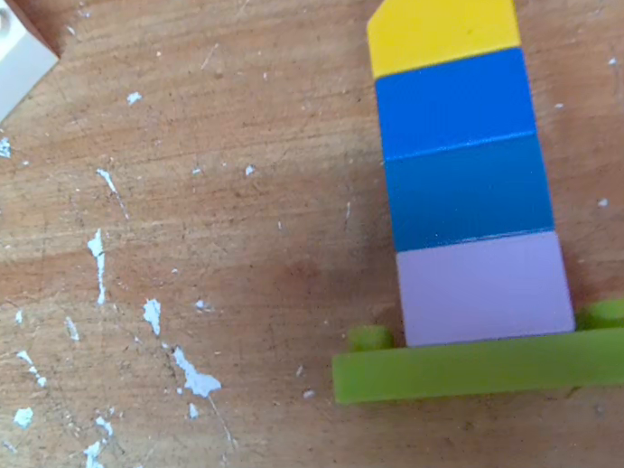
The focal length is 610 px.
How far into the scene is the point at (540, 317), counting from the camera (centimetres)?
roughly 12.9 centimetres

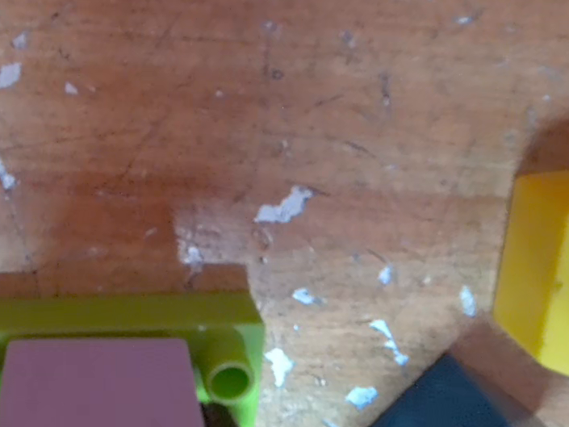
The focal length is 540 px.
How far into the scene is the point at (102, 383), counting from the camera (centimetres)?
roughly 8.8 centimetres

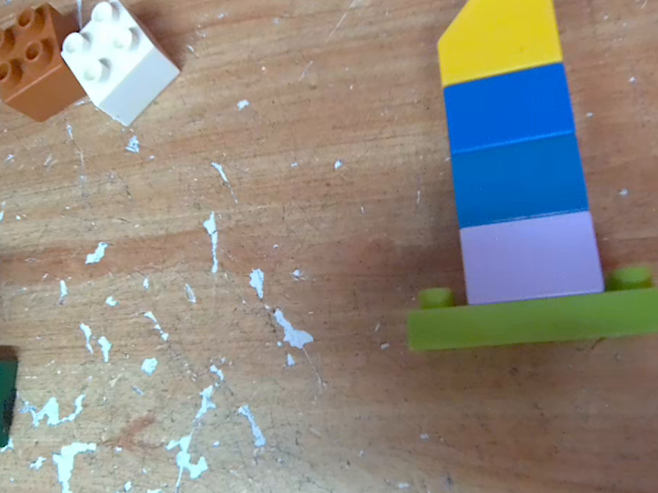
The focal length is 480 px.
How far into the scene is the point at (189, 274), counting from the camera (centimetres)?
roughly 18.5 centimetres

